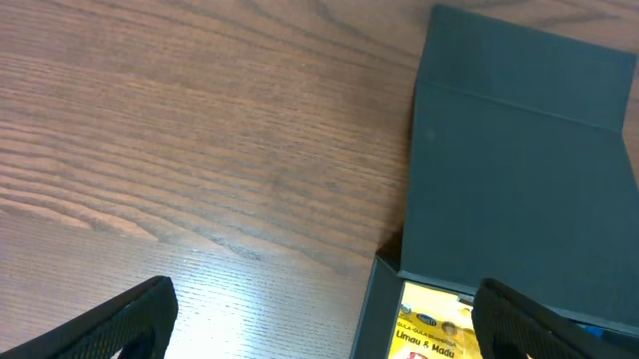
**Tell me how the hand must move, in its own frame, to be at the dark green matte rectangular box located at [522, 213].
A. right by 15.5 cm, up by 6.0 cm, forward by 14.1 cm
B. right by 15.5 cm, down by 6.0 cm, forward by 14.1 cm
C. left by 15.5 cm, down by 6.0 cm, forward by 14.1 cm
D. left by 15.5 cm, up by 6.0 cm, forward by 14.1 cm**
B. right by 15.5 cm, down by 6.0 cm, forward by 14.1 cm

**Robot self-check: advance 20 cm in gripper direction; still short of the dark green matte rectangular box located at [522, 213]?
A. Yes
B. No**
B. No

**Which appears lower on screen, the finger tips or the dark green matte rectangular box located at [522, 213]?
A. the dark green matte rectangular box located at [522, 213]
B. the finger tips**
B. the finger tips

